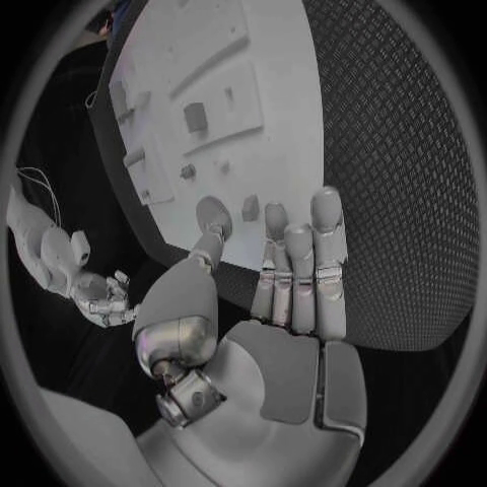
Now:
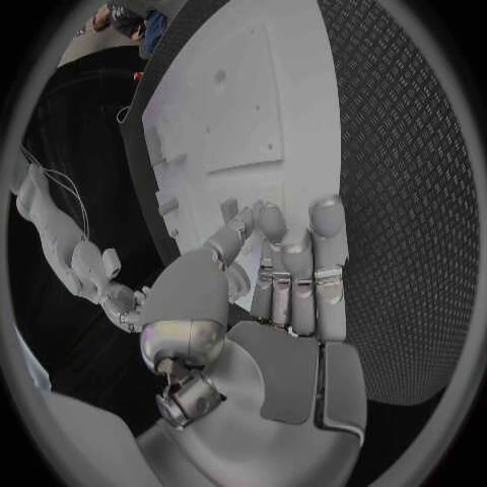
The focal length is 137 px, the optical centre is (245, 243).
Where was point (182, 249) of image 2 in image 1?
[156, 214]
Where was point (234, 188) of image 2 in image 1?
[199, 95]
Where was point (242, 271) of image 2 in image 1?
[217, 204]
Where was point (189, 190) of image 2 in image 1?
[154, 131]
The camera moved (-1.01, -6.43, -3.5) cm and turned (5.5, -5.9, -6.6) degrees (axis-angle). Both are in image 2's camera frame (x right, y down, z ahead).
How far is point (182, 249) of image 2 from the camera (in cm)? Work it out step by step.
In image 1: (156, 214)
Lens distortion: too large to triangulate
Estimated depth ≈ 35.4 cm
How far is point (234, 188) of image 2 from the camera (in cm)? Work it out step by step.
In image 1: (199, 95)
Lens distortion: too large to triangulate
Estimated depth ≈ 15.7 cm
